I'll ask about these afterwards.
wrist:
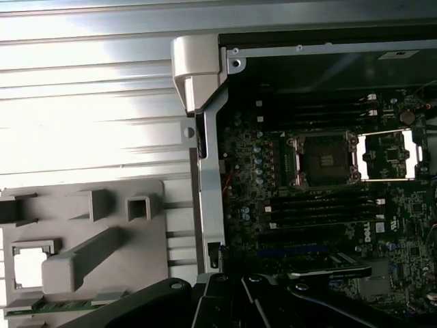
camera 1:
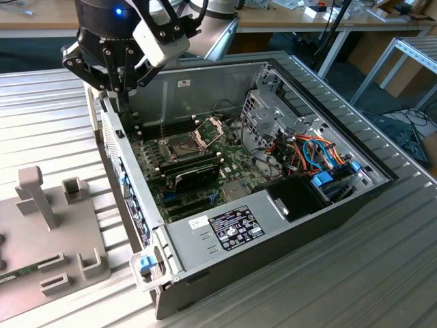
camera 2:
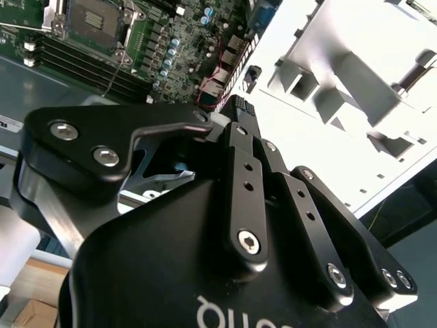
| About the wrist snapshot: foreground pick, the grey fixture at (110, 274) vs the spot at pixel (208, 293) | The spot at pixel (208, 293). |
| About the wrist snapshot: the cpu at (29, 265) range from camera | 346 mm. |
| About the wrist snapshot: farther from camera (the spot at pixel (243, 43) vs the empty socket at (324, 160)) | The empty socket at (324, 160). |
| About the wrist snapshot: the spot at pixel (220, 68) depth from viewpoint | 208 mm. |
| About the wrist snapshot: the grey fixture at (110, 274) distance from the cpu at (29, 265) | 102 mm. |
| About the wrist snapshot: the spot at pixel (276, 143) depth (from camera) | 352 mm. |
